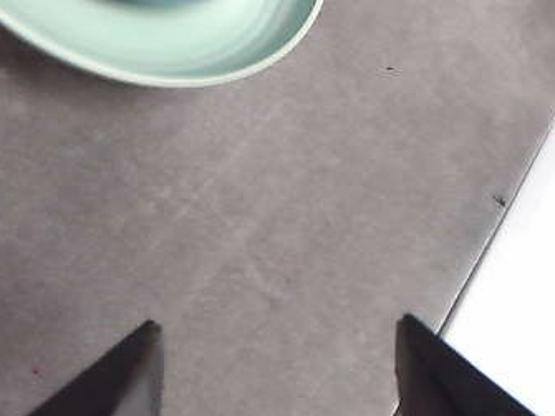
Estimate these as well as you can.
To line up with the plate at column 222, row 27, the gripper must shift left.
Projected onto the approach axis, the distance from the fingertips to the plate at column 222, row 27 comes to thirty-two centimetres.
